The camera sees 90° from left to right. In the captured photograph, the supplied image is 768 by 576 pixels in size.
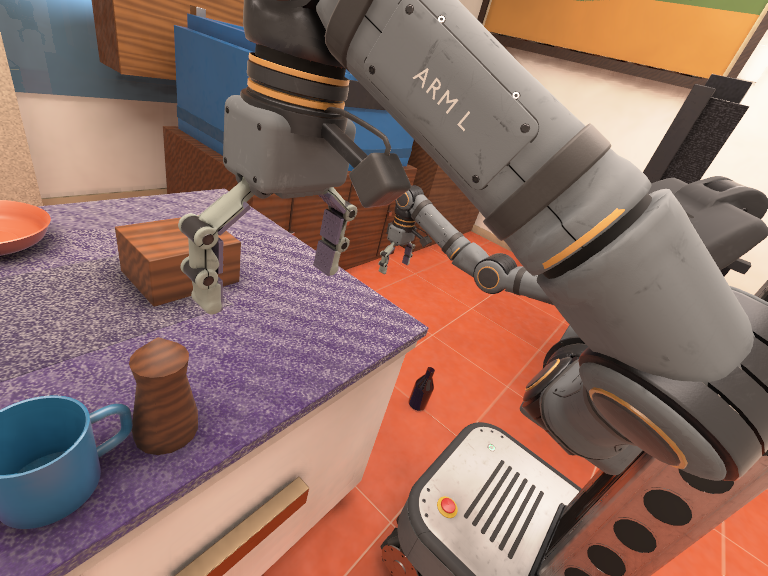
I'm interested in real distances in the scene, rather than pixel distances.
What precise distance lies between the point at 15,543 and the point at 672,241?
55.7cm

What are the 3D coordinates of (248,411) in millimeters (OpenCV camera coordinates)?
(-184, 168, 521)

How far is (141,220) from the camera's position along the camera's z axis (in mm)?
870

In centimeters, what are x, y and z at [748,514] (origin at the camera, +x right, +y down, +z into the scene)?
(129.1, 80.2, 135.8)

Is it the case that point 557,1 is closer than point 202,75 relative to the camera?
No

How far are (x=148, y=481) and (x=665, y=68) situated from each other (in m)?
2.790

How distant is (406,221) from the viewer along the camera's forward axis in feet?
3.595

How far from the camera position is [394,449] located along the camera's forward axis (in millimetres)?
1243

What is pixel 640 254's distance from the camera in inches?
6.52

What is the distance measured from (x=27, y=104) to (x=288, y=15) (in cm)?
224.0

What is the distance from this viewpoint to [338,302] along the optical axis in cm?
78.2

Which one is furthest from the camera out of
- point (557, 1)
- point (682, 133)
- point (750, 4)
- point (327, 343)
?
point (557, 1)

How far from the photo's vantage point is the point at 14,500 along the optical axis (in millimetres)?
330

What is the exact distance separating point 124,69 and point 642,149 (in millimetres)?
2713

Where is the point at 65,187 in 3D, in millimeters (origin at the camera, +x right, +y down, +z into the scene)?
(-1625, -513, 1955)

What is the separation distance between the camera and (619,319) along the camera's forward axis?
0.600 ft

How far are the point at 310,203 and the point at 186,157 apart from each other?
572 millimetres

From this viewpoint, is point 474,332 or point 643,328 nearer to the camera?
point 643,328

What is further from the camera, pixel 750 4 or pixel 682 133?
pixel 750 4

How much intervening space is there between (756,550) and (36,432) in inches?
75.33

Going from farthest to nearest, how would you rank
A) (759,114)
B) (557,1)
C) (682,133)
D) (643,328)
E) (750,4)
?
1. (557,1)
2. (759,114)
3. (750,4)
4. (682,133)
5. (643,328)

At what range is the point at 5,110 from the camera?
153.2 cm

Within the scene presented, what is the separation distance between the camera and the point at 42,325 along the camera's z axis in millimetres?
559
